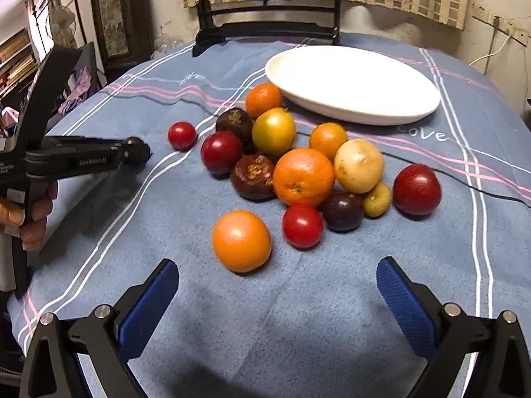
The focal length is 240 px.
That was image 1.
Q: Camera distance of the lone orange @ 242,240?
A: 135 millimetres
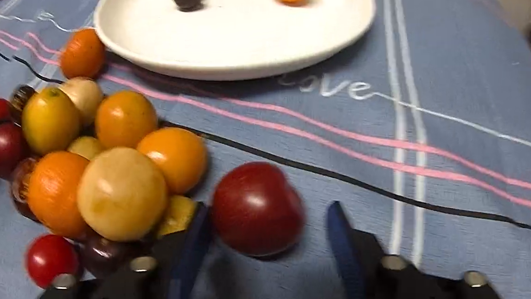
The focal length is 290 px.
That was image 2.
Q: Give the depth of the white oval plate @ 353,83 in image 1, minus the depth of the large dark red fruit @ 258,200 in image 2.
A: 218 millimetres
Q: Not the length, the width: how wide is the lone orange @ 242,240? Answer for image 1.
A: 36 millimetres
